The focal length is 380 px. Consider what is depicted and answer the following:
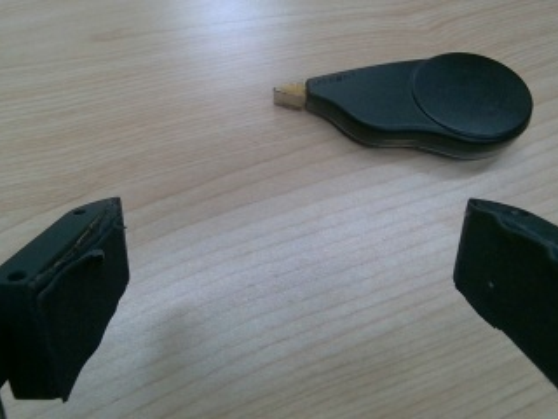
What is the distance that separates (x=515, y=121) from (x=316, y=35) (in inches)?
3.96

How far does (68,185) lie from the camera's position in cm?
14.5

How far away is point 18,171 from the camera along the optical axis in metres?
0.146

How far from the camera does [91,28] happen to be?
0.620 ft

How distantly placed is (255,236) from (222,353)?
0.042 m

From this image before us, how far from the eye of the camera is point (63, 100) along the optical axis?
0.542 feet

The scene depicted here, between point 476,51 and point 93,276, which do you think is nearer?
point 93,276

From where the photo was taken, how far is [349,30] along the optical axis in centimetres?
19.9

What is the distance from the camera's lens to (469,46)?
0.199m

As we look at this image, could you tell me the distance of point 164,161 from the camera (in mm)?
153

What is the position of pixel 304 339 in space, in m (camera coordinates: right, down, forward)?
(0.008, 0.043, 0.125)

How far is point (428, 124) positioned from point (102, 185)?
13.1 centimetres

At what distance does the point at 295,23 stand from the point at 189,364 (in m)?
0.171

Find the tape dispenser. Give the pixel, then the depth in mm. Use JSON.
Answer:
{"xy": [424, 103], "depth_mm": 155}

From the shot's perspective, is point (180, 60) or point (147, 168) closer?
point (147, 168)

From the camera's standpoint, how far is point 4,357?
0.061 m

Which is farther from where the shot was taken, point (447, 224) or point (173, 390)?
point (447, 224)

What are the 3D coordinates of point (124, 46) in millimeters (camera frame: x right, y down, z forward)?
(-77, -82, 184)
